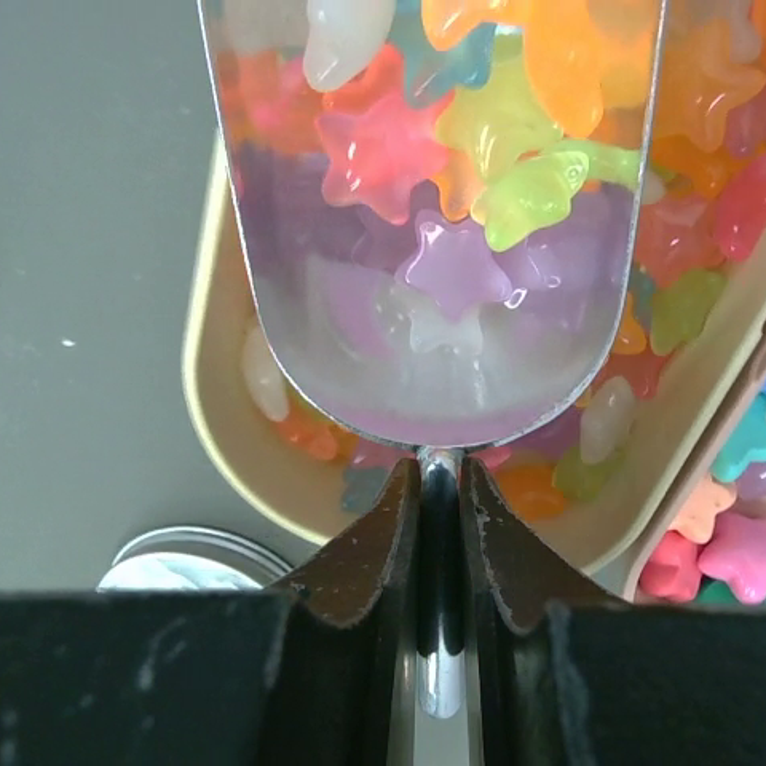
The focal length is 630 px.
What is the separation between the fingertips and the scoop at (441, 343) in cm?
=> Roughly 5.0 cm
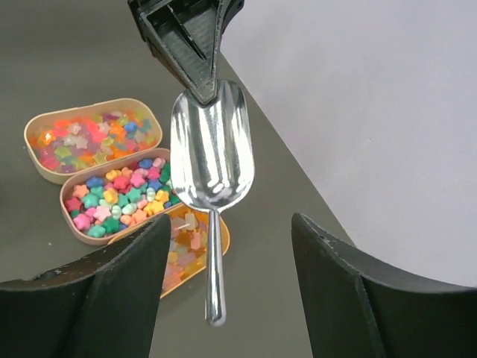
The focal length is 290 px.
What is the separation between the fingertips and the shiny metal scoop at (212, 168) in cm?
=> Roughly 6.4 cm
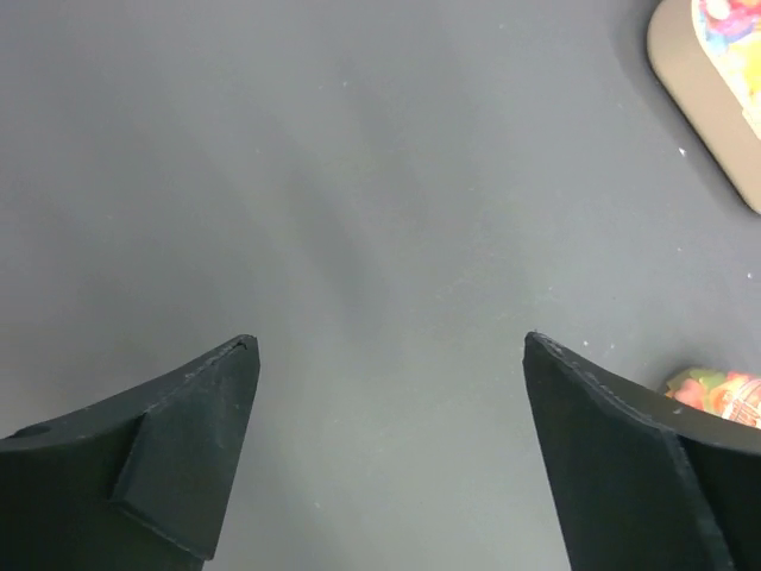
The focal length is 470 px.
What is the separation between the fingertips and the tan tray at (698, 76) in cm?
=> Roughly 29.1 cm
